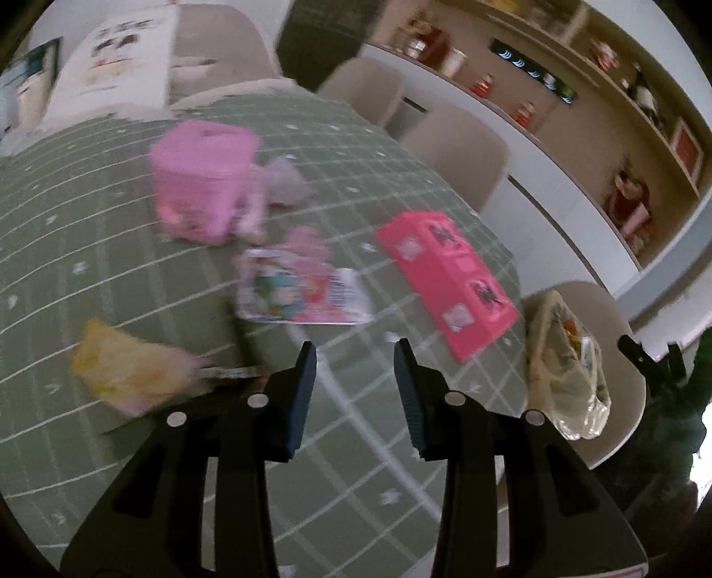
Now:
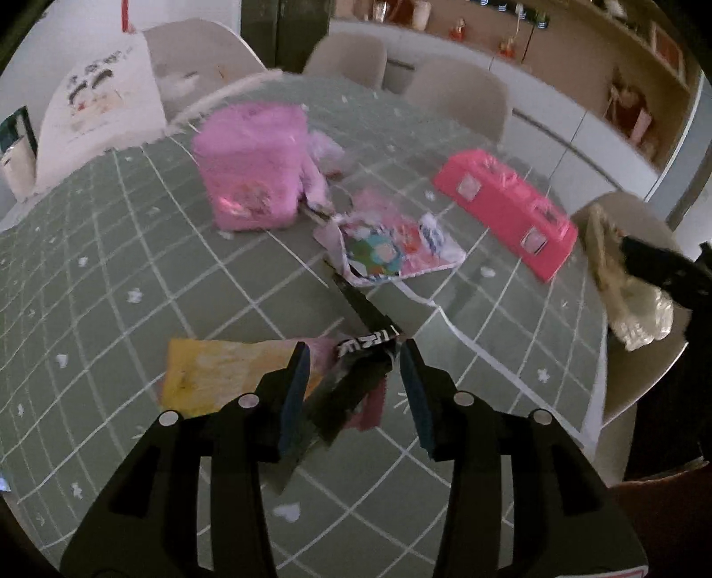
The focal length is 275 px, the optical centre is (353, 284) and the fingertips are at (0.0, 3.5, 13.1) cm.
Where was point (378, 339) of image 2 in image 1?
[242, 374]
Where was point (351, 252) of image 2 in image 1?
[260, 286]
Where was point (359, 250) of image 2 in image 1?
[266, 286]
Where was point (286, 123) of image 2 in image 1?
[233, 153]
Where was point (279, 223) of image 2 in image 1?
[210, 241]
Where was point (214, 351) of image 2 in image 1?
[116, 339]
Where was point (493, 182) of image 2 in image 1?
[435, 248]
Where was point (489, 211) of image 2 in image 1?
[422, 277]
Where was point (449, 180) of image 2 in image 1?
[393, 237]
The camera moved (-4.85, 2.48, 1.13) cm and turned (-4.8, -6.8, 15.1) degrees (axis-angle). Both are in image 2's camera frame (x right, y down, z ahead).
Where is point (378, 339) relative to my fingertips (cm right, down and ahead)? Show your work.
In image 1: (242, 374)
Lens distortion: too large to triangulate
Depth ≈ 14.6 cm
Right of the camera = (x - centre x) × depth / focal length = (378 - 353) × 14.6 / 275 = 1.3 cm
Down from the camera = (y - centre y) × depth / focal length = (339 - 284) × 14.6 / 275 = 2.9 cm
Offset = (right, down, depth) - fingertips = (1.3, 2.9, 14.6) - (0.0, 3.5, 13.1) = (1.3, -0.6, 1.5) cm
Between the fingers? no
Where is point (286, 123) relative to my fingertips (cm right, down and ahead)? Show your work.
In image 1: (233, 153)
Lens distortion: too large to triangulate
Depth ≈ 16.0 cm
Right of the camera ≈ -4.6 cm
Down from the camera ≈ -11.0 cm
Offset = (right, down, depth) - fingertips = (-4.6, -11.0, 16.0) - (0.0, 3.5, 13.1) = (-4.6, -14.5, 2.9) cm
Between the fingers? no
